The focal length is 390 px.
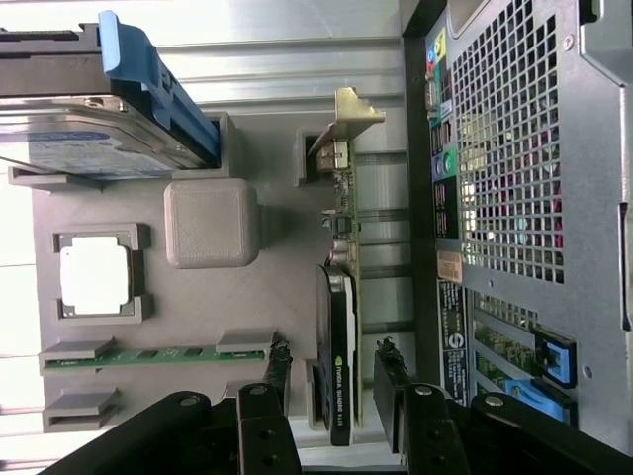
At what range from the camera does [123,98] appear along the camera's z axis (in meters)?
0.116

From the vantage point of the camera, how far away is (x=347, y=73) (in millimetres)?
269

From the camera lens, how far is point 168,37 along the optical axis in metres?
0.265

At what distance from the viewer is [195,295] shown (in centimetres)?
26.6

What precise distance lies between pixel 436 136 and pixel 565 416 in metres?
0.168

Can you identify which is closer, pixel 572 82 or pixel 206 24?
pixel 572 82

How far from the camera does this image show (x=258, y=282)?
0.268m

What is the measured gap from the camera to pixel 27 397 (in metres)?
0.270

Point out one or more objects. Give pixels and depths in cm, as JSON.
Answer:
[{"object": "gpu", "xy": [338, 337], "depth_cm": 19.2}]

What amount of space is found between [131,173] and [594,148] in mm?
230

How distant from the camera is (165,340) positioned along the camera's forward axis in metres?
0.265

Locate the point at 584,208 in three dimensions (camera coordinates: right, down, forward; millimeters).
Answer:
(84, -11, 120)

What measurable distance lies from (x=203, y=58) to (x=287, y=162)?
0.093 meters

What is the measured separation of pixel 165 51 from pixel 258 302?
7.23 inches

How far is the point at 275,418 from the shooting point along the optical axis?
0.300 feet

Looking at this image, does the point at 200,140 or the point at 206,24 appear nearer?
the point at 200,140

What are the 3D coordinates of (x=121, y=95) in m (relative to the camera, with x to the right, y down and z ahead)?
(-0.058, -0.044, 0.115)

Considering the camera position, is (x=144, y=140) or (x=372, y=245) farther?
(x=372, y=245)
